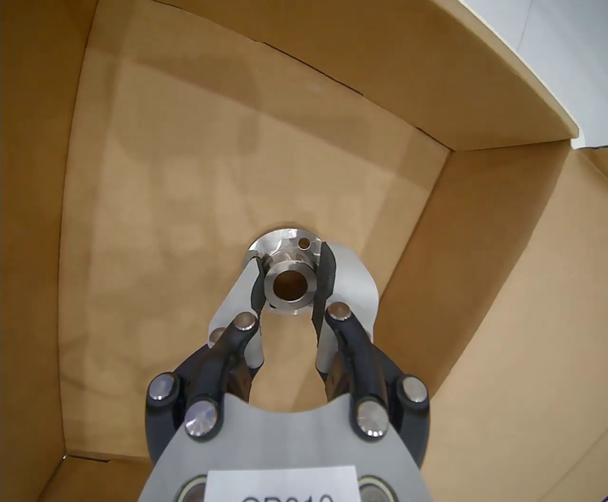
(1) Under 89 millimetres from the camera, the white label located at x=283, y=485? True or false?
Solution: True.
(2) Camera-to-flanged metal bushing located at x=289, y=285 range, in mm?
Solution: About 134 millimetres.
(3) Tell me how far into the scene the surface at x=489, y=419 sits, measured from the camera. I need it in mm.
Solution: About 135 millimetres.
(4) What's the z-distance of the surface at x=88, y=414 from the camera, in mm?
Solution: About 149 millimetres.
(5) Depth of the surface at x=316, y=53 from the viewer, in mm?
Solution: About 98 millimetres.
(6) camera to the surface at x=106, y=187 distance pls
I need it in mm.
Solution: About 108 millimetres.
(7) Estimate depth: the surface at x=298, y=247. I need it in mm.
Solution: About 135 millimetres.
